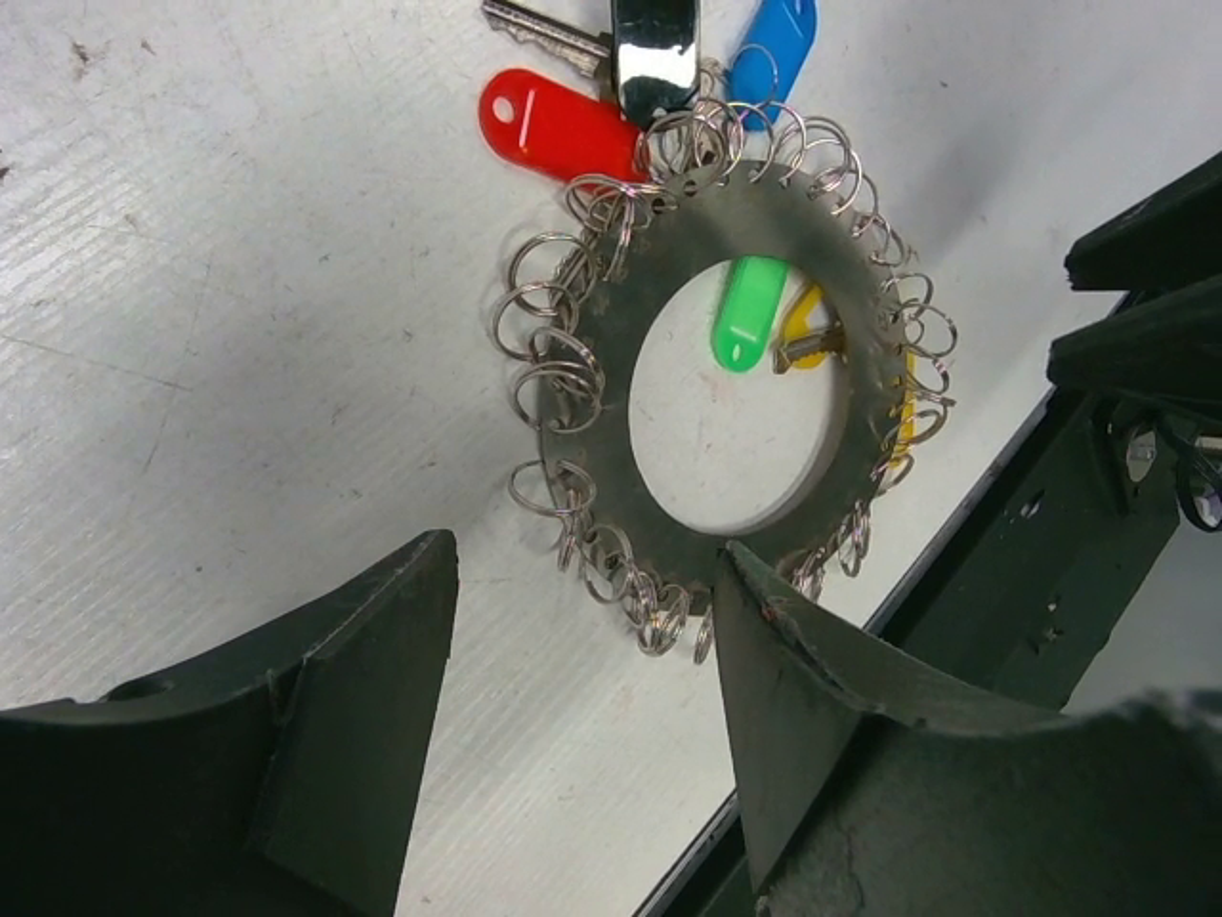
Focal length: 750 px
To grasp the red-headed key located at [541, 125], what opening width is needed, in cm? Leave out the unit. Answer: 2.2
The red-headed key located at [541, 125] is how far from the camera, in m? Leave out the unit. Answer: 0.185
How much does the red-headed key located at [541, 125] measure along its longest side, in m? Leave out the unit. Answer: 0.043
